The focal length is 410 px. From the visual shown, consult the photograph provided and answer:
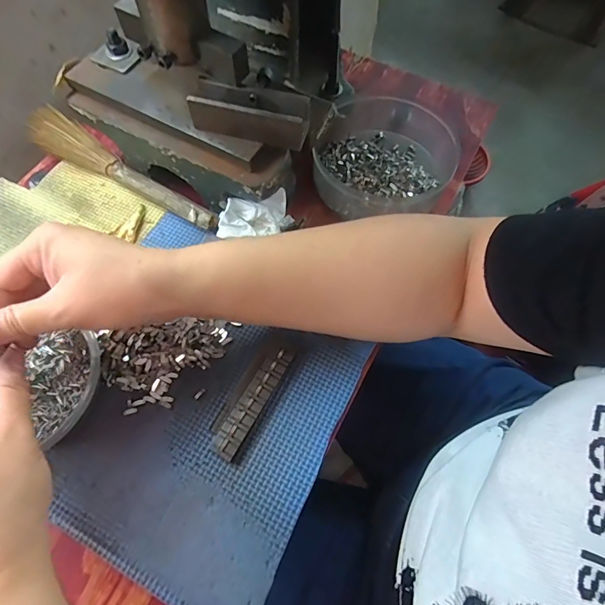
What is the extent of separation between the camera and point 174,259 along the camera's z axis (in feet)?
0.811

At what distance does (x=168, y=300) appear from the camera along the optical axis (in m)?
0.249

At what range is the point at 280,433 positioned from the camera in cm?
30.9

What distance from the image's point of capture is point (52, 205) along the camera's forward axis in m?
0.396

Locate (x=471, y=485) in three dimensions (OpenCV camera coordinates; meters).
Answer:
(0.133, 0.144, 0.320)

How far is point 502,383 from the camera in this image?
437mm

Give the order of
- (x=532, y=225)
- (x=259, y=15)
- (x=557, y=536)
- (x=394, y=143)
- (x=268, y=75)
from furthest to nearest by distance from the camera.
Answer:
(x=394, y=143)
(x=259, y=15)
(x=268, y=75)
(x=532, y=225)
(x=557, y=536)

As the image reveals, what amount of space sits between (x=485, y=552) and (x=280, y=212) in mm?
288

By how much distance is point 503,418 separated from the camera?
37.3 cm

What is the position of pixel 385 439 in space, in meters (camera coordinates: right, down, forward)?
(0.096, 0.159, 0.471)

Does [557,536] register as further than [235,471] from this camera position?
No

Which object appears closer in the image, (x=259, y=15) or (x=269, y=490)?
(x=269, y=490)

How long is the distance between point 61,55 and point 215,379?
48.7cm

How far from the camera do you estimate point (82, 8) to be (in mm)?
499

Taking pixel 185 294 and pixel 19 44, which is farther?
pixel 19 44

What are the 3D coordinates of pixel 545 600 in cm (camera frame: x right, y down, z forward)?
(11.9, 14.6, 19.8)

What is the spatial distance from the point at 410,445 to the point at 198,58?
1.412 feet

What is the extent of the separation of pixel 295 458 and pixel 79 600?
0.168 metres

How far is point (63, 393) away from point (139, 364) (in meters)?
0.055

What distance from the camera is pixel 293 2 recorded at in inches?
13.66

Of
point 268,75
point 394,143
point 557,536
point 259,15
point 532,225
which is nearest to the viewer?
point 557,536

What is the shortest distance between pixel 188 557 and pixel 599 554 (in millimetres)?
238

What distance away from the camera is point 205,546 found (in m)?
0.277
